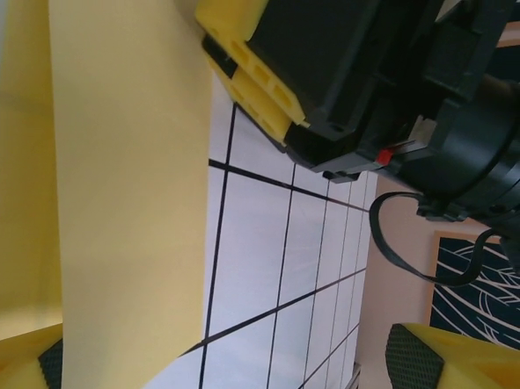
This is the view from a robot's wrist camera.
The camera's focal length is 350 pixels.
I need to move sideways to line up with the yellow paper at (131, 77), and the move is 1.7 inches to the left.
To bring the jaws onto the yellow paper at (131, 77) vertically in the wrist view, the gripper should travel 2.3 inches up.
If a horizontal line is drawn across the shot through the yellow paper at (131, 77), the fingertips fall below it.
